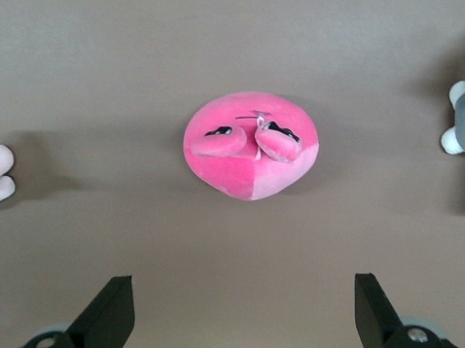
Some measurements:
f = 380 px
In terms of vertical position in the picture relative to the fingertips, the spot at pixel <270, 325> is further down.
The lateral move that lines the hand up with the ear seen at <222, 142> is 3.7 centimeters left.
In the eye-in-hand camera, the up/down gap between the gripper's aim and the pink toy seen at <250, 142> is 2.8 centimeters up.
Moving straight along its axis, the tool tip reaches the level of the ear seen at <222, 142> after 25.1 centimeters.
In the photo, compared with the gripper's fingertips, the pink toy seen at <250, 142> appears higher.
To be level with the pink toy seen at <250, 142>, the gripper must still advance 29.4 centimeters.
